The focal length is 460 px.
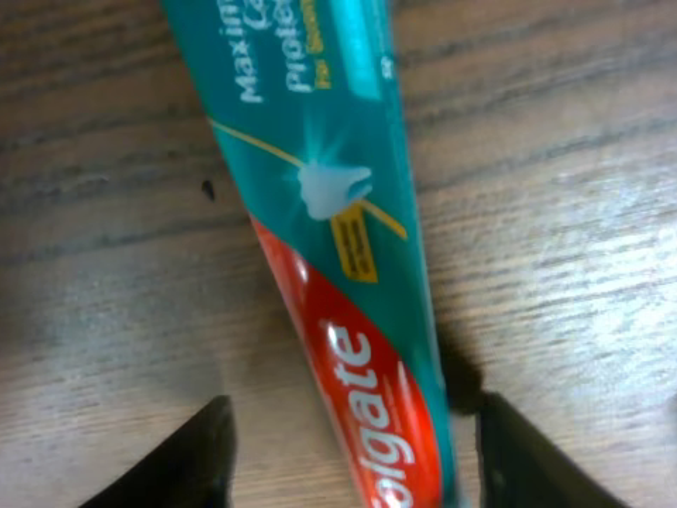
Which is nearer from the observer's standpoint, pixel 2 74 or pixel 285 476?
pixel 2 74

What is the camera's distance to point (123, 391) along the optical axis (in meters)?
0.10

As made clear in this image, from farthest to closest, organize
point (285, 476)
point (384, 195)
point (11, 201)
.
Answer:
1. point (285, 476)
2. point (11, 201)
3. point (384, 195)

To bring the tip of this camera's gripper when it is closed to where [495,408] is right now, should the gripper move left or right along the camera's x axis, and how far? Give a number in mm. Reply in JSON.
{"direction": "right", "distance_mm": 28}

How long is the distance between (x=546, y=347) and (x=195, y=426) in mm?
70

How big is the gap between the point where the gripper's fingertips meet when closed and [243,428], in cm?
2.8

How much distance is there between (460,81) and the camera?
72 mm

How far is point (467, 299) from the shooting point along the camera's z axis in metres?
0.09

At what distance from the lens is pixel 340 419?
81 millimetres

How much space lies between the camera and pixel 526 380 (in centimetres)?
9.8

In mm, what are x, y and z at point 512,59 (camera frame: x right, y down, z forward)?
(27, -30, 70)

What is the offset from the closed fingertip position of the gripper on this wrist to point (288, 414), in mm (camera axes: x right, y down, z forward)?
(-13, 2, 10)

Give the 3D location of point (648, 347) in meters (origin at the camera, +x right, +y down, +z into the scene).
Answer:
(0.064, 0.019, 0.092)

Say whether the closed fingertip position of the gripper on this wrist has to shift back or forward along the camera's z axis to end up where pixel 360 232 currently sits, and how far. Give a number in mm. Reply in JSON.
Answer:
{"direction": "back", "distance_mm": 30}

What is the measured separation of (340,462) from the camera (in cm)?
11.2

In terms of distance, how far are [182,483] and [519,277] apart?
68 millimetres

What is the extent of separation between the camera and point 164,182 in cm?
8.2

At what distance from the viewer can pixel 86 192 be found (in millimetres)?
83

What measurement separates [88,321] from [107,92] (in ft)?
0.16

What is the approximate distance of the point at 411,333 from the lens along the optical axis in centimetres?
7.2

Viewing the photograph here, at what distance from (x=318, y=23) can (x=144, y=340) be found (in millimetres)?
74

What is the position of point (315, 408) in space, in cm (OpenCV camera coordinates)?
(-0.5, 3.5, 10.4)

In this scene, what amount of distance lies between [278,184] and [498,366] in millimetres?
63

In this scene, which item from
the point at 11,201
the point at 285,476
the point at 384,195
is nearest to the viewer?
the point at 384,195

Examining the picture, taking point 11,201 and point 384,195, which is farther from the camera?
point 11,201

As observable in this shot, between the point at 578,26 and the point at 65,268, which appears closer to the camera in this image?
the point at 578,26

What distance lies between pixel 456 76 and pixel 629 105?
0.093 feet
